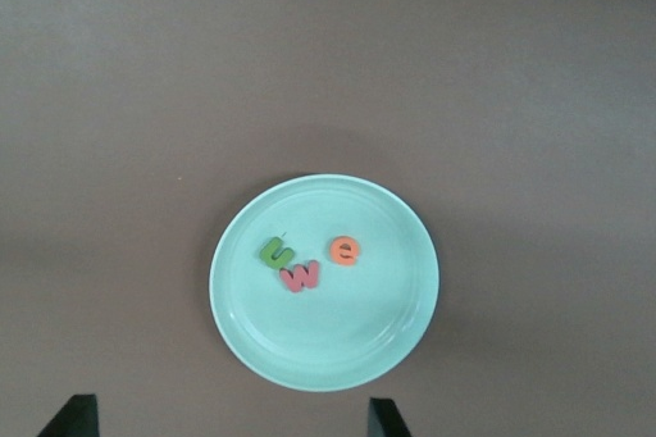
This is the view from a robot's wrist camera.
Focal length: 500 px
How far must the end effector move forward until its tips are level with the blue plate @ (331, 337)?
29.3 centimeters
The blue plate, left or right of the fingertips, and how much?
right by 7.1 centimeters
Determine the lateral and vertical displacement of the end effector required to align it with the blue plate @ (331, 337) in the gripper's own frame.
right by 7.1 centimeters, then down by 7.4 centimeters
